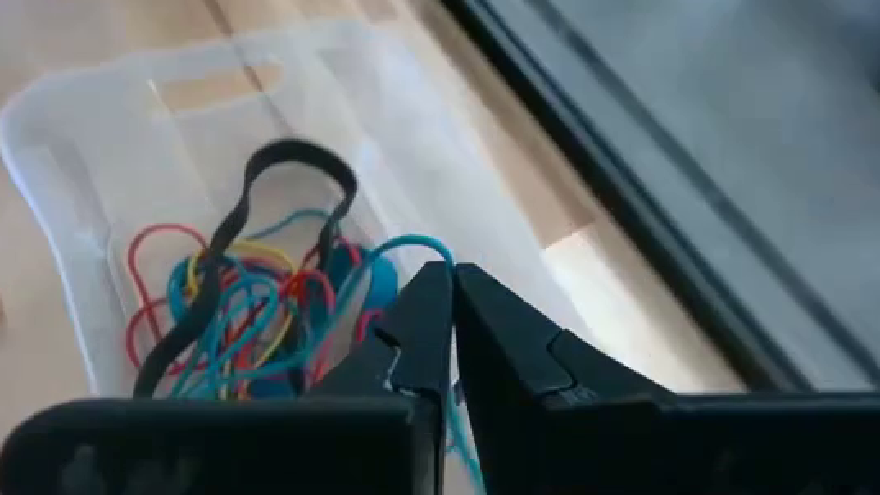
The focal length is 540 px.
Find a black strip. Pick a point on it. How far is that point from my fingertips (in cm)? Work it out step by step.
Where the fingertips would meet: at (462, 291), depth ≈ 10.9 cm
Black strip: at (762, 364), depth ≈ 24.9 cm
Ahead = object depth - fingertip depth = 24.9 - 10.9 = 14.0 cm
Right of the fingertips ≈ 15.6 cm
Down from the fingertips ≈ 5.9 cm
Total distance = √(ahead² + right² + down²) = √(14.0² + 15.6² + 5.9²) = 21.8 cm
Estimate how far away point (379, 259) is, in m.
0.228
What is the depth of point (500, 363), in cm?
7.1
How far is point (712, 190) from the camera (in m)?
1.560
